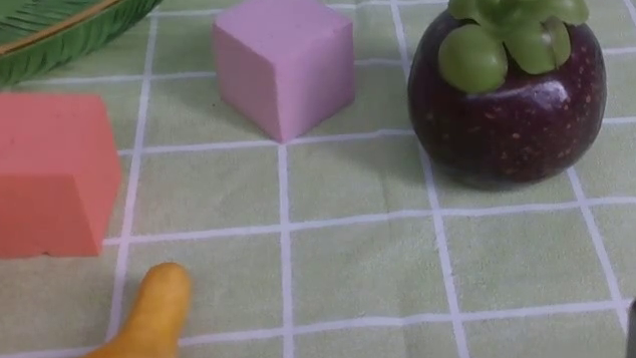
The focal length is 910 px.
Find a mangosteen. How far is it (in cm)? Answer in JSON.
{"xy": [508, 79], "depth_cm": 26.4}
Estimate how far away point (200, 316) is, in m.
0.26
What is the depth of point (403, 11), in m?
0.37
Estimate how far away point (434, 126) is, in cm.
27.8
